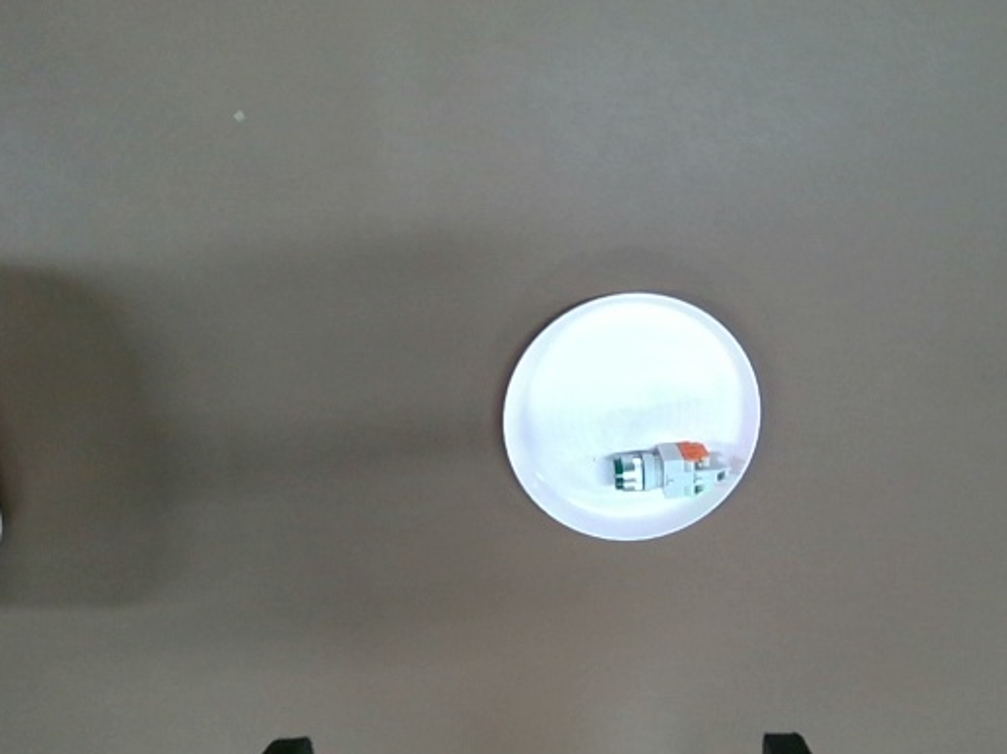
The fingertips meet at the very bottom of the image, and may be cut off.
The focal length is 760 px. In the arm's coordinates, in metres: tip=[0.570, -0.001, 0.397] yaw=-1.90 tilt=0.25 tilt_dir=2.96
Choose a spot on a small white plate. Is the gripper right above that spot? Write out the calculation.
Small white plate: at (635, 371)
Going straight down, the gripper lands at: (547, 358)
Error right in the picture ≈ 0.063 m
Error up in the picture ≈ -0.011 m
Picture right, in the arm's axes = (cos(yaw), sin(yaw)) = (cos(-1.90), sin(-1.90)) = (-0.323, -0.946)
Picture up, in the arm's axes = (-sin(yaw), cos(yaw)) = (0.946, -0.323)
Move = error right × picture right + error up × picture up = 0.063 × (-0.323, -0.946) + (-0.011) × (0.946, -0.323) = (-0.031, -0.056) m
Goal = tip + move = (0.570, -0.001) + (-0.031, -0.056) = (0.539, -0.057) m
Length of the move = √((-0.031)² + (-0.056)²) = 0.064 m
Lined up (within 0.02 m)? 0.064 ≥ 0.02, so no
